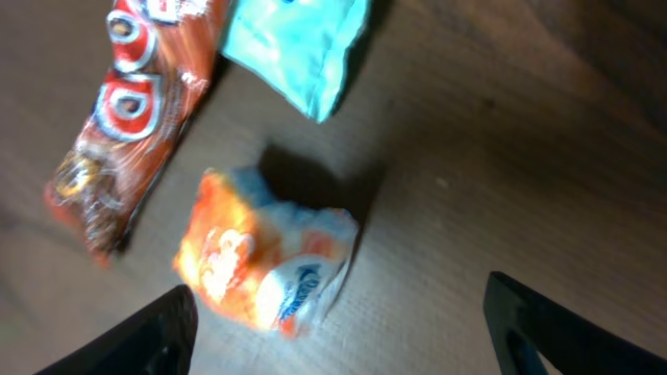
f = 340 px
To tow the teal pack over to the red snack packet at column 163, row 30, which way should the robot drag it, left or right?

left

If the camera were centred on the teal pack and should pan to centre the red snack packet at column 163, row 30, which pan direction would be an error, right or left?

right

